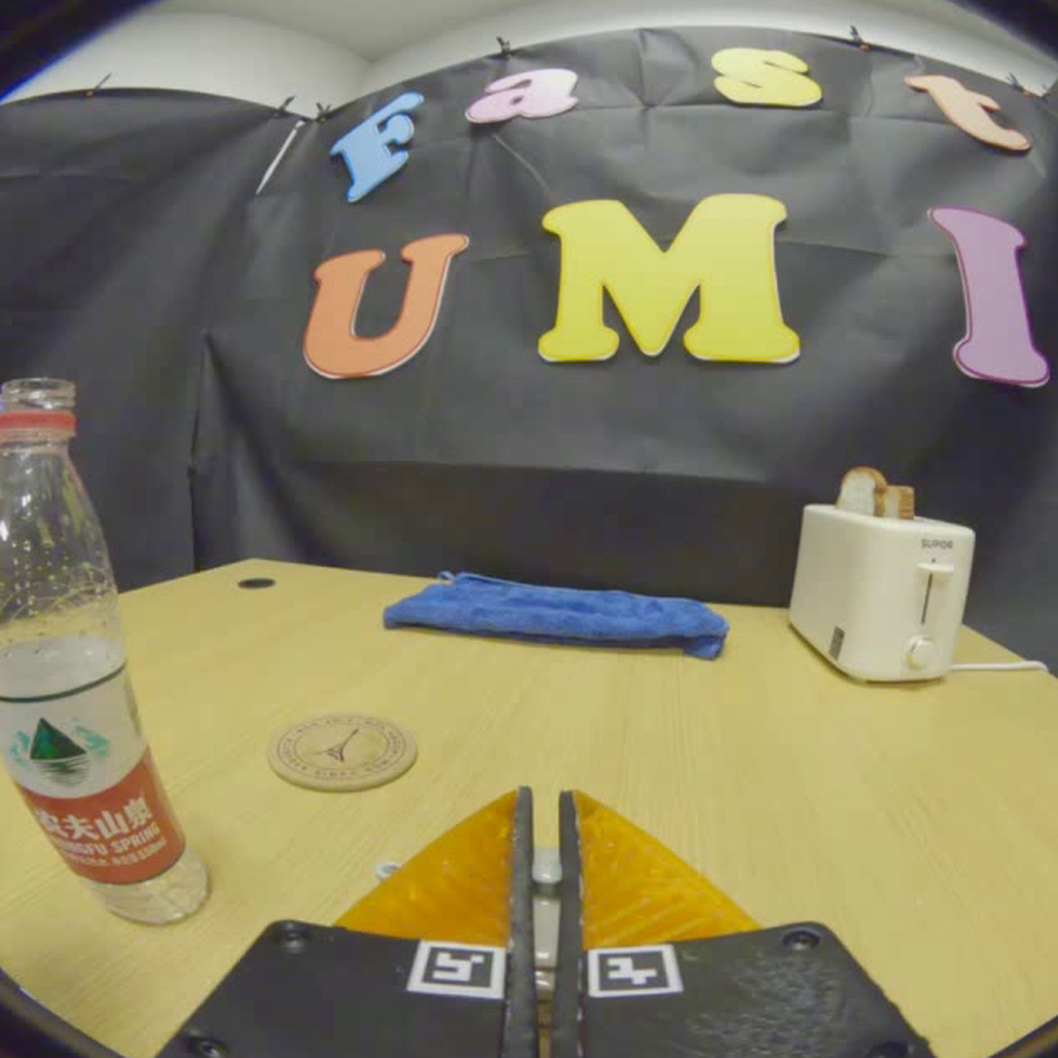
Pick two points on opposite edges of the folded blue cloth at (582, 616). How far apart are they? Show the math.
True size ≈ 34.9 cm
Edges: (407, 598), (729, 632)
Size in the image = √((729 - 407)² + (632 - 598)²) = 324 px
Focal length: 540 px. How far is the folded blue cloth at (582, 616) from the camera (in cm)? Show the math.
Depth = focal length × true size / size in the image = 540 × 34.9 / 324 = 58.2 cm
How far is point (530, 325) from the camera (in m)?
0.693
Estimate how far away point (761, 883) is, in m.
0.189
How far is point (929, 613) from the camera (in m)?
0.391
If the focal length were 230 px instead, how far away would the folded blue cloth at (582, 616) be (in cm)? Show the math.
Depth = focal length × true size / size in the image = 230 × 34.9 / 324 = 24.8 cm
